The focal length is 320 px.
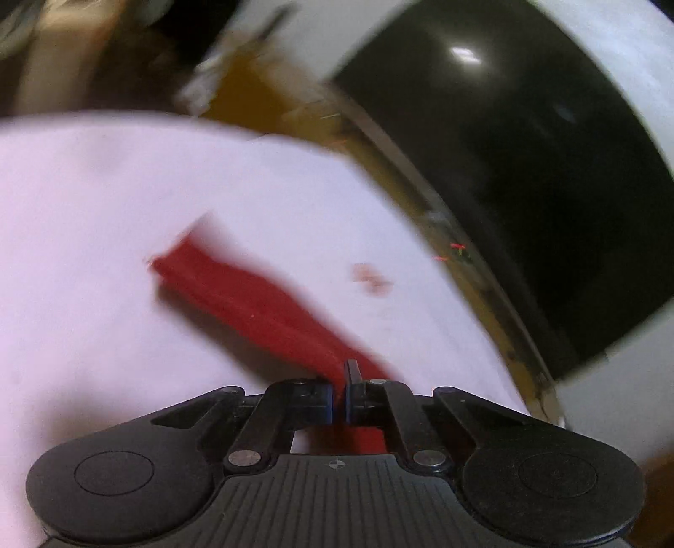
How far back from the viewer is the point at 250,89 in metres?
0.751

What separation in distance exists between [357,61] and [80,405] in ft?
3.270

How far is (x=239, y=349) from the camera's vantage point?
131mm

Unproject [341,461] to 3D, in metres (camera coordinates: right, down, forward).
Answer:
(0.001, 0.037, 0.062)

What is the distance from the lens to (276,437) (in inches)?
2.77

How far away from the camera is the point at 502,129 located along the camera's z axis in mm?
653

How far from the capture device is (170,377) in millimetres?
102

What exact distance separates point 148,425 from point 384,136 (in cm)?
89.2

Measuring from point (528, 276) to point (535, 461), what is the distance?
2.759 ft

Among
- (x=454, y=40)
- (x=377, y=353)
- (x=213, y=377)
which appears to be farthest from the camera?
(x=454, y=40)

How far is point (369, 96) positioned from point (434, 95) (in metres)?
0.188

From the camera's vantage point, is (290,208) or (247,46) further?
(247,46)

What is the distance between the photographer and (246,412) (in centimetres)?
8.7

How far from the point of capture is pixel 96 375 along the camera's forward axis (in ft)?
0.266

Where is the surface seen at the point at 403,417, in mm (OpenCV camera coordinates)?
(18, 34, 79)

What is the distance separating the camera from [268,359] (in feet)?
0.443

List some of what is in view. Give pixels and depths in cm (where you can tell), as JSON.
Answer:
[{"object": "sheet", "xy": [105, 253], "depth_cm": 10.4}, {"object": "red garment", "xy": [253, 304]}]

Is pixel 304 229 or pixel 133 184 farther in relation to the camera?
pixel 304 229
